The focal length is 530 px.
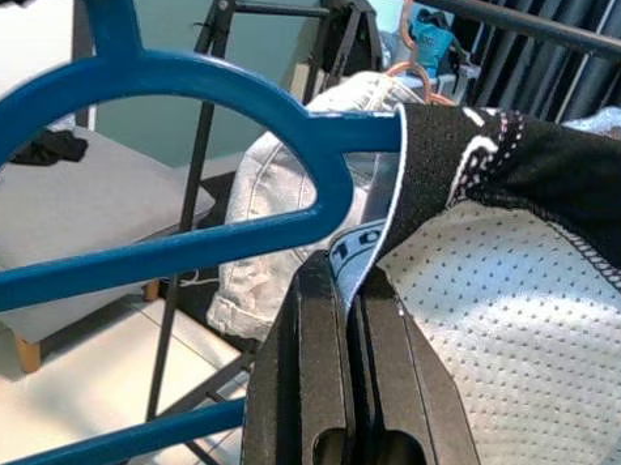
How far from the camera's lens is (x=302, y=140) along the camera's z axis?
0.424 ft

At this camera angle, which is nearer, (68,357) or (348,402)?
(348,402)

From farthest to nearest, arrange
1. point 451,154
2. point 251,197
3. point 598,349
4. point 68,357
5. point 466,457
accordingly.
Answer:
point 68,357
point 251,197
point 598,349
point 451,154
point 466,457

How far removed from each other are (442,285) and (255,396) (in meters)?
0.063

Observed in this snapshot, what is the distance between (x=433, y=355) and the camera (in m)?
0.078

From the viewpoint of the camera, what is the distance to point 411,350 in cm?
7.8

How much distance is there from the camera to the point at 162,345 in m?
0.785

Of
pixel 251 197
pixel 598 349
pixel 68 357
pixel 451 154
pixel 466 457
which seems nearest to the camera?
pixel 466 457

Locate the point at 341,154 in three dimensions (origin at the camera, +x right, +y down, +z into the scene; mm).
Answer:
(7, -19, 126)

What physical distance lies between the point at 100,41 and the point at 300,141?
0.191ft

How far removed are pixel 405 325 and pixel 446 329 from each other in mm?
46

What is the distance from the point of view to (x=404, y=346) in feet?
0.256

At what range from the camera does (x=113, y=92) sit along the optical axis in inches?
5.34

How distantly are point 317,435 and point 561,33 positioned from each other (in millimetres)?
495

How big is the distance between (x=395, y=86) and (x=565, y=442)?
381 mm

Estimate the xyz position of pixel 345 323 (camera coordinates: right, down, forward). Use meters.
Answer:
(0.005, 0.014, 0.081)

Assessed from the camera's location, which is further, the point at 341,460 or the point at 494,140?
the point at 494,140

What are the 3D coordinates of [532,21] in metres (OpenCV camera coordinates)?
(0.198, -0.189, 0.469)

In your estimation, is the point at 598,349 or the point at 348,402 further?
the point at 598,349

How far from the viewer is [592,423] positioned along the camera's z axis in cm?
15.2

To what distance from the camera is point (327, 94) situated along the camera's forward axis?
494 millimetres

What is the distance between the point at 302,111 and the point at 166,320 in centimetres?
69.7

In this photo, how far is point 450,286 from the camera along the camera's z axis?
12.3cm
